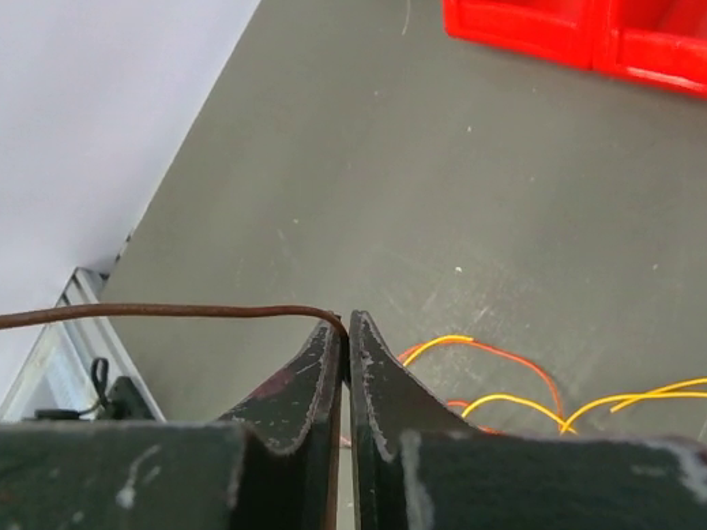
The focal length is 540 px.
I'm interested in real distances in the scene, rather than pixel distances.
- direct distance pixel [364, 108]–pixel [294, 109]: 89 mm.
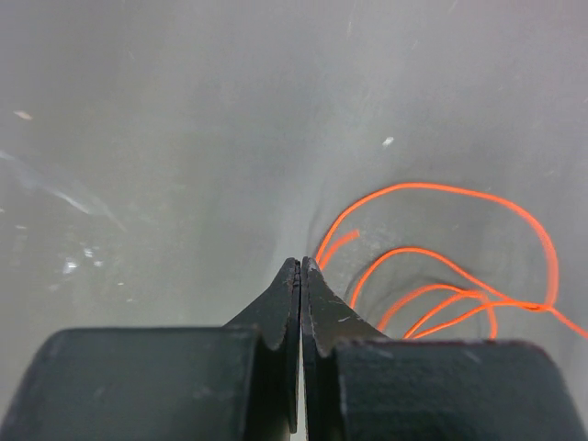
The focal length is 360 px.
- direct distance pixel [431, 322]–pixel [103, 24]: 221 mm.
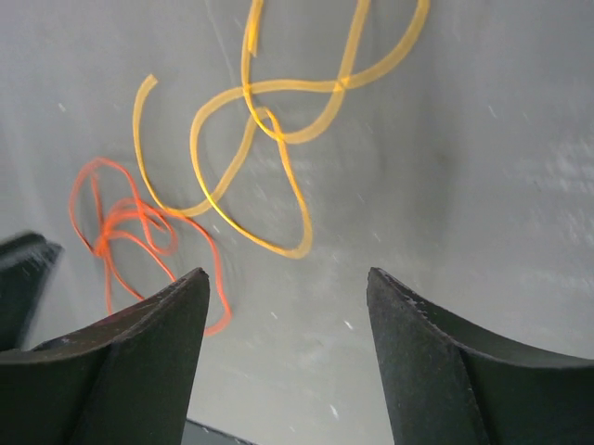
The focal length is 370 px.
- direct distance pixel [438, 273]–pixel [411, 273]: 14 mm.
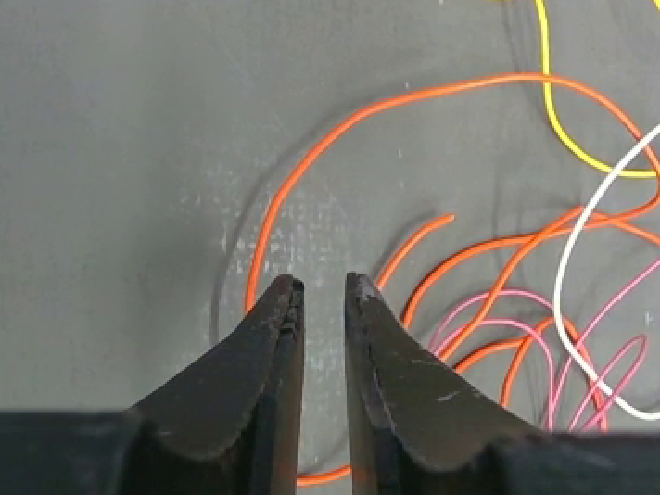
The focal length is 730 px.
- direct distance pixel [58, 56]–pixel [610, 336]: 192 mm.
